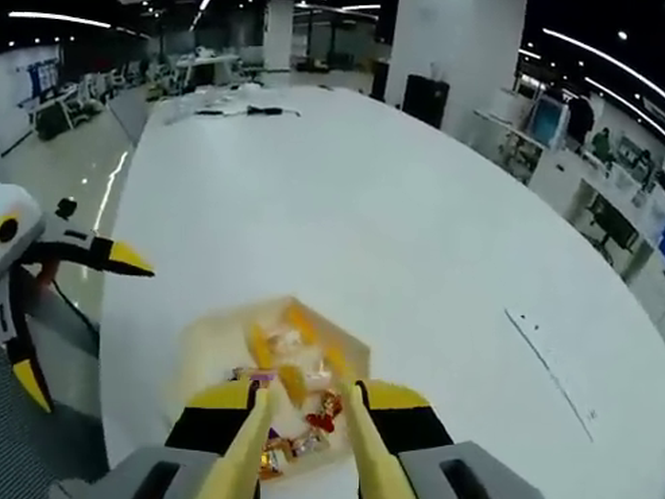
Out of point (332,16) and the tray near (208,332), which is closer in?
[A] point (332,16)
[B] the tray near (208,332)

B

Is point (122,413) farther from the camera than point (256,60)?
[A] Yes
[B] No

B

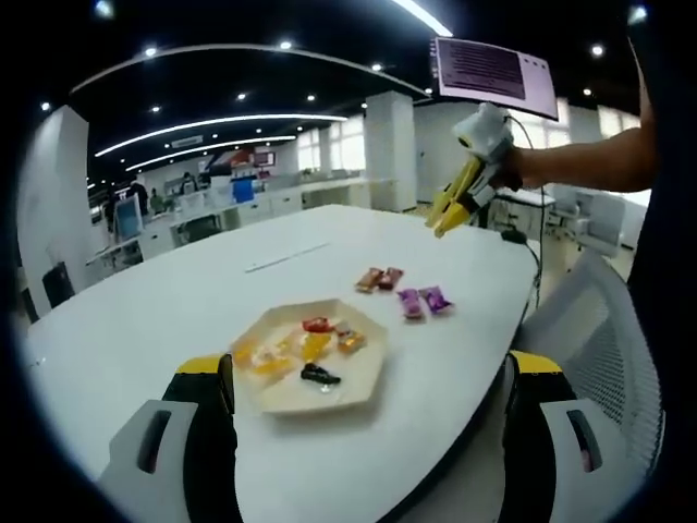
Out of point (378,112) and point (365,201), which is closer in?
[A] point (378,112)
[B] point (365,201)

B

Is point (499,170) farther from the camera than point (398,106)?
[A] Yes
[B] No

B

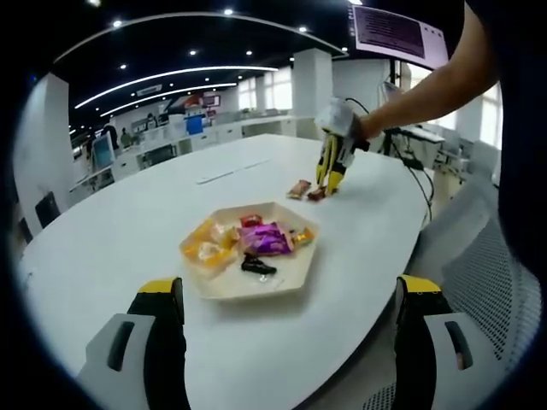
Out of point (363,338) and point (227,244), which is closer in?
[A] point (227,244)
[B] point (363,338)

B

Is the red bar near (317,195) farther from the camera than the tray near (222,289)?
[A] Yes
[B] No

A

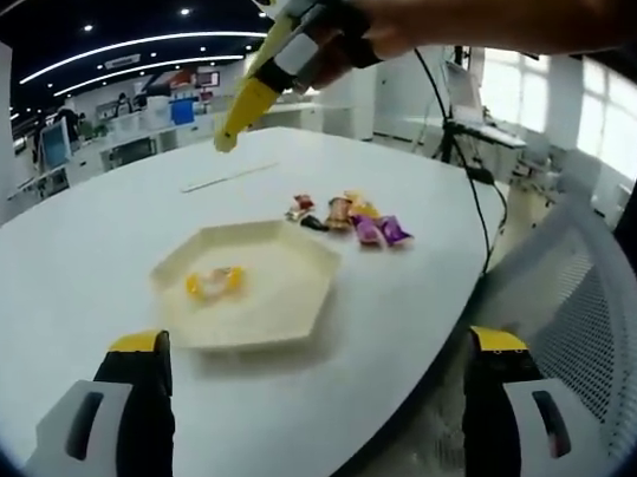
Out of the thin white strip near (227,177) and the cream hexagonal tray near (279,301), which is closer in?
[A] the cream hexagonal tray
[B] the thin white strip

A

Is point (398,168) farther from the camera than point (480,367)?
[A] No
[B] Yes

B

